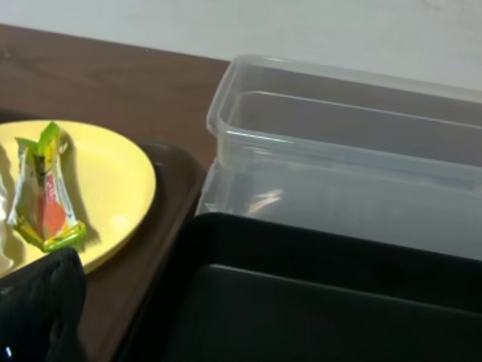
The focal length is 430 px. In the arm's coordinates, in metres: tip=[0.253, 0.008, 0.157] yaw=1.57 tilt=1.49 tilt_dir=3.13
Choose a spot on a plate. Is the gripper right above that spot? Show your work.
Plate: at (106, 167)
Where the gripper would land: below the picture
Error right in the picture ≈ -0.142 m
Error up in the picture ≈ 0.236 m
Picture right, in the arm's axes = (cos(yaw), sin(yaw)) = (cos(1.57), sin(1.57)) = (0.001, 1.000)
Picture up, in the arm's axes = (-sin(yaw), cos(yaw)) = (-1.000, 0.001)
Move = error right × picture right + error up × picture up = -0.142 × (0.001, 1.000) + 0.236 × (-1.000, 0.001) = (-0.236, -0.142) m
New position = tip + move = (0.253, 0.008) + (-0.236, -0.142) = (0.017, -0.134) m
Distance to move = √((-0.236)² + (-0.142)²) = 0.275 m
Lined up (within 0.02 m)? 0.275 ≥ 0.02, so no
